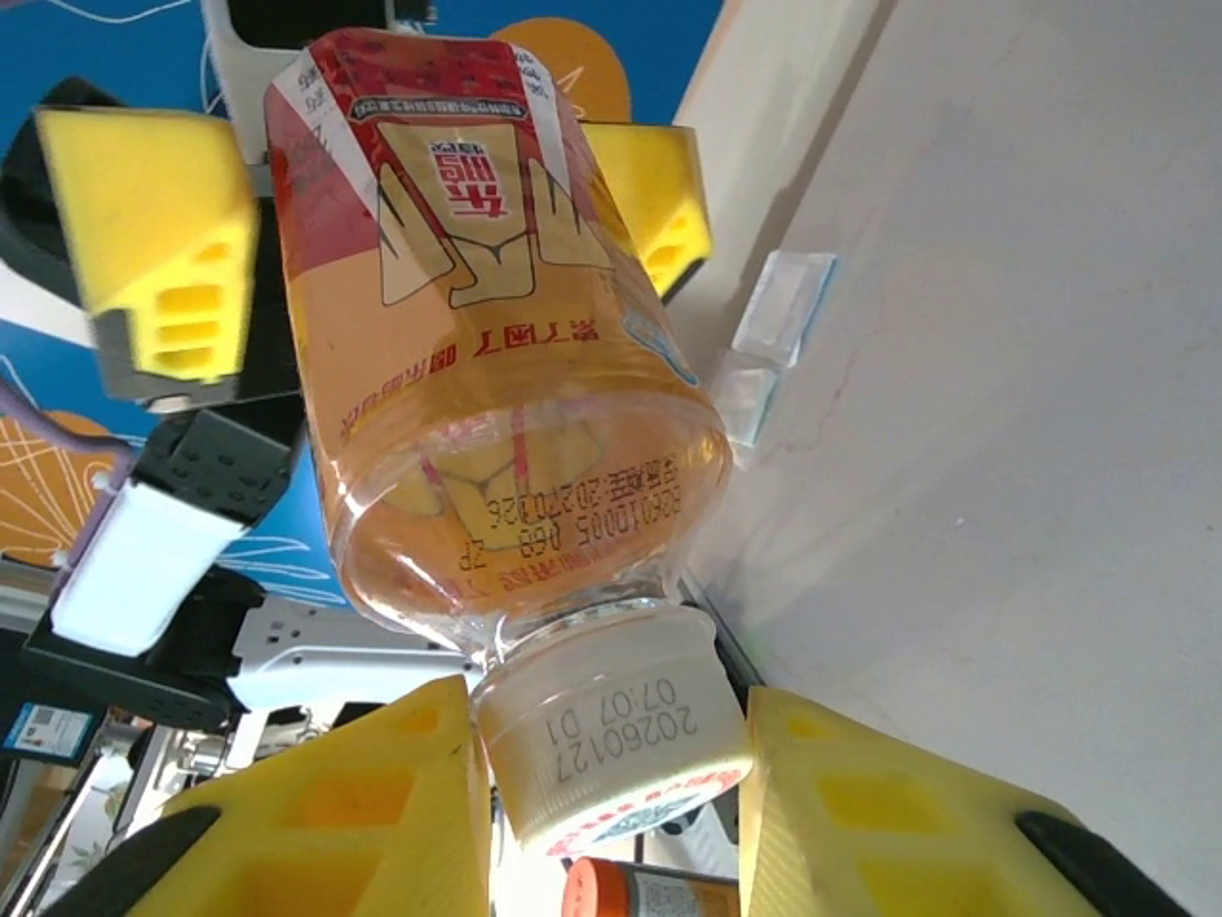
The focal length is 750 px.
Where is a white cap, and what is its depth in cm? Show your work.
Position in the image: (613, 730)
Endpoints: (578, 625), (646, 828)
Apparent size = √((646 - 578)² + (828 - 625)²) = 214 px
True size ≈ 2.5 cm
Distance = focal length · true size / apparent size = 750 · 2.5 / 214 = 8.8 cm
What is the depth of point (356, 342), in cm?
9.7
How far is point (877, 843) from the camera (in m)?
0.059
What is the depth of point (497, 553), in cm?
9.2
